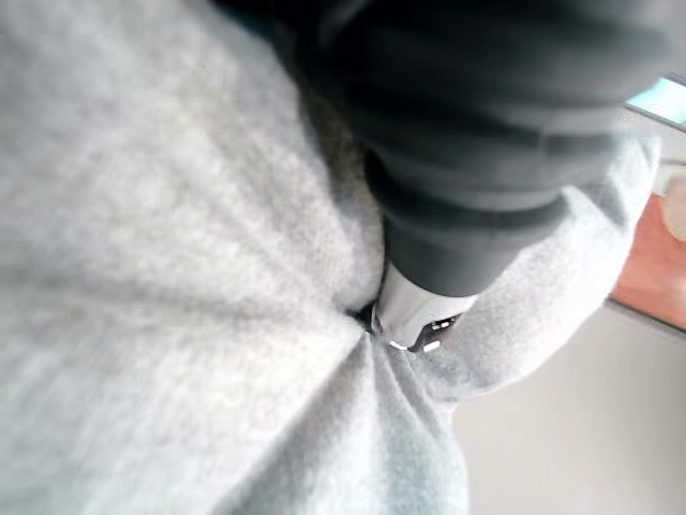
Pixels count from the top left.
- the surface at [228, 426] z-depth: 5.9 cm.
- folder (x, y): Not in this picture.
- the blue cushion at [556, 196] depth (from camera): Not in this picture.
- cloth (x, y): [161, 268]
